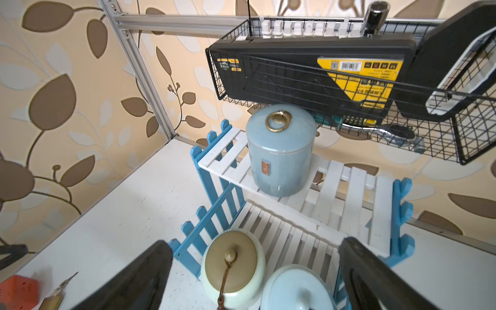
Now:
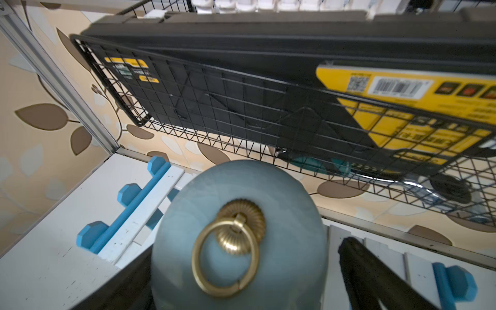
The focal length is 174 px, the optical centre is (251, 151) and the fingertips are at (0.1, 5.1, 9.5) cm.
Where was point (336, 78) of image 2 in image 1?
[325, 63]
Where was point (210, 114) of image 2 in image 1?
[265, 87]
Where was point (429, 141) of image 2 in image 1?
[372, 93]
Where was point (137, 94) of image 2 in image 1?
[226, 78]
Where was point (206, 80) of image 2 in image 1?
[267, 67]
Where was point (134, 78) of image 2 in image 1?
[228, 69]
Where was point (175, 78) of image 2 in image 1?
[251, 67]
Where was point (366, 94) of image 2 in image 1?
[339, 69]
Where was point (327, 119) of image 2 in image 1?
[324, 84]
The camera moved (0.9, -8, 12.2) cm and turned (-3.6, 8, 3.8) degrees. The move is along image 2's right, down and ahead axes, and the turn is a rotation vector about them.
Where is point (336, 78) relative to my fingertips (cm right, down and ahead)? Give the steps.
In image 1: (325, 63)
Lens distortion: small
With the camera's turn undone = (325, 63) rotated by (3.6, -8, -3.8) degrees = (294, 49)
Shift in x = 294 - 336 = -42 px
Pixels from centre = 294 - 251 = 43 px
Depth = (focal length · move right - pixels from centre · move ahead) / shift = (174 · 0.9 - 43 · 12.2) / (-42) = (156.6 - 524.6) / (-42) = -368 / (-42) = 8.8 cm
Right of the camera ≈ 4.3 cm
Down from the camera ≈ -3.4 cm
From the fingertips = (right, down, depth) - fingertips = (4.3, -3.4, 8.8) - (0.1, 5.1, 9.5) = (4.2, -8.5, -0.7) cm
Between the fingers? no
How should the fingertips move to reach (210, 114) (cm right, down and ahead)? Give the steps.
In image 1: (265, 87)
Lens distortion: small, but non-square pixels can throw off triangulation
Depth ≈ 14.1 cm
Right of the camera ≈ -3.3 cm
Down from the camera ≈ -2.8 cm
From the fingertips = (right, down, depth) - fingertips = (-3.3, -2.8, 14.1) - (0.1, 5.1, 9.5) = (-3.4, -7.9, 4.6) cm
Between the fingers? no
